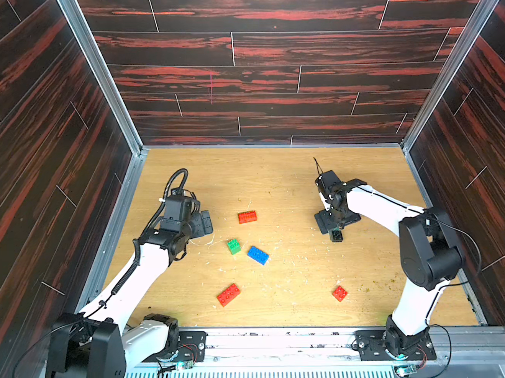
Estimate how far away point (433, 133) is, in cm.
107.8
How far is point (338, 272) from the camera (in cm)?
88.6
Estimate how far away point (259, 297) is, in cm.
83.8
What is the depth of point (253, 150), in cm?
122.8
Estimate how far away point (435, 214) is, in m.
0.517
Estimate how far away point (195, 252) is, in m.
0.925
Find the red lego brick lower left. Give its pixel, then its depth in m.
(227, 296), 0.822 m
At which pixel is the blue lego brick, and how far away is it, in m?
(262, 257), 0.894 m
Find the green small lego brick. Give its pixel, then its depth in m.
(234, 246), 0.898 m
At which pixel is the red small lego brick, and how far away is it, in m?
(339, 293), 0.826 m
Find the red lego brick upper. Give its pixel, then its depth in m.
(243, 217), 0.986 m
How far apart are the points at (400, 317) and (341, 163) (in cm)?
65.5
